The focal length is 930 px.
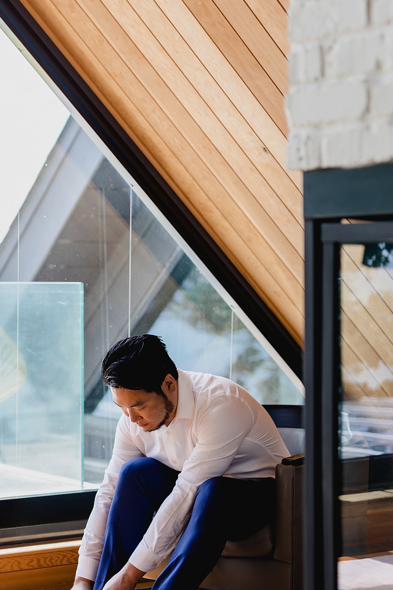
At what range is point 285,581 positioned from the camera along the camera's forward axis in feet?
8.75

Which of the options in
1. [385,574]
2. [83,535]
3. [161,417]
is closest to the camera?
[385,574]

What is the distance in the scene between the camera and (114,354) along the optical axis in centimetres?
272

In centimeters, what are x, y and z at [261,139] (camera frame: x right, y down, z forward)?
(21, -51, 303)

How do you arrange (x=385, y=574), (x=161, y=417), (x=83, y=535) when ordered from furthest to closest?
(x=83, y=535)
(x=161, y=417)
(x=385, y=574)

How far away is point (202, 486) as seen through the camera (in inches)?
103

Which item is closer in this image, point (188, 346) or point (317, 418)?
point (317, 418)

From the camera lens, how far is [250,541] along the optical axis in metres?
2.71

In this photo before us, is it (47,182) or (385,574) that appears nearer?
(385,574)

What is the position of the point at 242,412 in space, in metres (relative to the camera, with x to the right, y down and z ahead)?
(0.13, 0.35, 2.75)

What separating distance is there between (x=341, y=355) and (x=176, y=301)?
2.17 metres

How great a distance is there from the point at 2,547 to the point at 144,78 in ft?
5.72

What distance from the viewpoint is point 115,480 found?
9.44 ft

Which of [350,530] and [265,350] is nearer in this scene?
[350,530]

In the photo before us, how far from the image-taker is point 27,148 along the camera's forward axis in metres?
3.51

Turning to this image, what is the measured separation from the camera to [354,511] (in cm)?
172

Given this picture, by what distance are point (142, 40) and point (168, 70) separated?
0.13 metres

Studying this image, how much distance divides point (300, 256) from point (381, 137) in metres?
1.83

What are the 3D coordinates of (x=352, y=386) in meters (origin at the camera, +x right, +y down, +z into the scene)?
(0.28, 0.16, 1.70)

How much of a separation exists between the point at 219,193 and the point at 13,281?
84 centimetres

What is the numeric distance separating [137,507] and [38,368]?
0.96 m

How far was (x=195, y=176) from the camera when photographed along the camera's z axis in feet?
11.6

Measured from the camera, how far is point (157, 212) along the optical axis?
3.77 m
